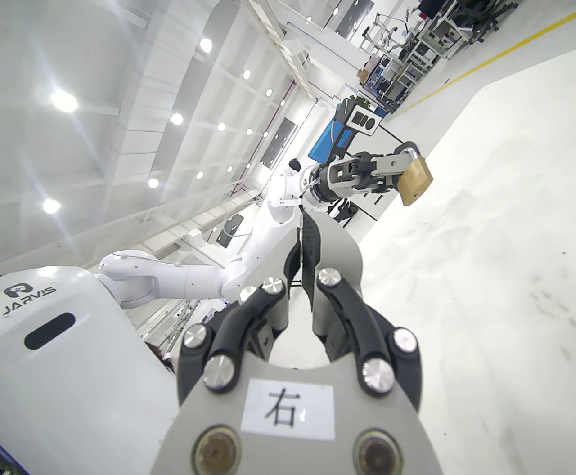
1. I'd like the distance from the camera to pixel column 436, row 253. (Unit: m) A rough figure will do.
0.31 metres
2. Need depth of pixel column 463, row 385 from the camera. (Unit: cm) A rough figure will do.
18 centimetres
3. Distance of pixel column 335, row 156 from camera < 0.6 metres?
Yes
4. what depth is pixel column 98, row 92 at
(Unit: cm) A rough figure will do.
249 centimetres
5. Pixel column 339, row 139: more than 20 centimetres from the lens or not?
Yes
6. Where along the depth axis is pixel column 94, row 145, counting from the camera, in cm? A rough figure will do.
284 centimetres
